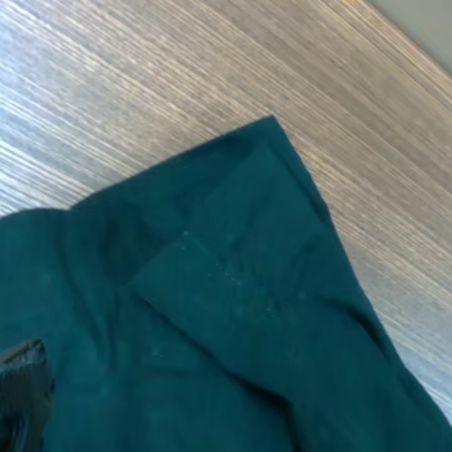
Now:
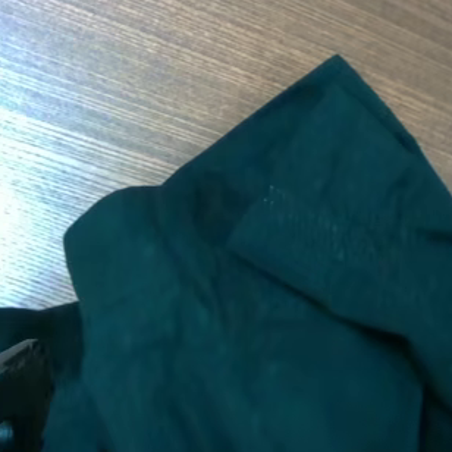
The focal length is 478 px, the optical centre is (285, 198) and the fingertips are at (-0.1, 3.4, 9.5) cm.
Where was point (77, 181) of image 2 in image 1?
out of view
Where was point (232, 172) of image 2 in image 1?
[149, 208]
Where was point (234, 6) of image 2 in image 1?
[182, 45]
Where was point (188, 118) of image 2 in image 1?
[114, 143]
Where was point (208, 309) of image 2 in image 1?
[99, 347]
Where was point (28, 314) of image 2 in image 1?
out of view
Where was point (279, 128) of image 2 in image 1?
[204, 173]
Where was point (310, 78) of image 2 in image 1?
[243, 131]
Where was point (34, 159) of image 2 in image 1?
out of view
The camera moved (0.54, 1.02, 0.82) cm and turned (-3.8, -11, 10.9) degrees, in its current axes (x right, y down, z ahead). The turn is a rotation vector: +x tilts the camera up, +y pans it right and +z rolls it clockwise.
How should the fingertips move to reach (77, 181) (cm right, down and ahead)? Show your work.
Match in image 1: out of view, so can't triangulate
Estimated depth ≈ 23.6 cm
Right of the camera = (x - centre x) · depth / focal length = (77 - 285) · 23.6 / 478 = -10.3 cm
Down from the camera = (y - centre y) · depth / focal length = (181 - 198) · 23.6 / 478 = -0.8 cm
Offset = (right, down, depth) - fingertips = (-10.3, -0.8, 23.6) - (-0.1, 3.4, 9.5) = (-10.2, -4.2, 14.1) cm
Between the fingers? no
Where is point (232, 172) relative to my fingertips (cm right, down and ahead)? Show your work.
Match in image 1: (149, 208)
Lens distortion: small
Corrected for the turn = (149, 208) rotated by (3.8, 11, -10.9) degrees = (245, 193)
Disparity in y = 193 - 172 = 21 px
Pixels from centre = 193 - 198 = -5 px
Depth = (focal length · move down - pixels from centre · move ahead) / disparity = (478 · 1.02 - (-5) · 0.82) / 21 = (487.56 - (-4.1)) / 21 = 491.66 / 21 = 23.4 cm
Right of the camera = (x - centre x) · depth / focal length = (232 - 285) · 23.4 / 478 = -2.6 cm
Down from the camera = (y - centre y) · depth / focal length = (172 - 198) · 23.4 / 478 = -1.3 cm
Offset = (right, down, depth) - fingertips = (-2.6, -1.3, 23.4) - (-0.1, 3.4, 9.5) = (-2.5, -4.7, 13.9) cm
Between the fingers? no
